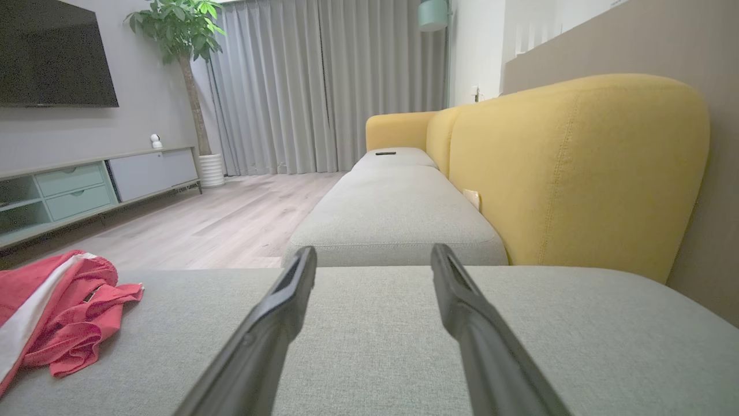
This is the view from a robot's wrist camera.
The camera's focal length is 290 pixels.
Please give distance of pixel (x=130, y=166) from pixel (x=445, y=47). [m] 3.407
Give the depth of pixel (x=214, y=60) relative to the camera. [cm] 352.7
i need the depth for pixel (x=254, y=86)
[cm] 360.5
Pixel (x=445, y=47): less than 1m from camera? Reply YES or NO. NO
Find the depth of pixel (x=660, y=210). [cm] 52.5
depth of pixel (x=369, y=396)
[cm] 24.4
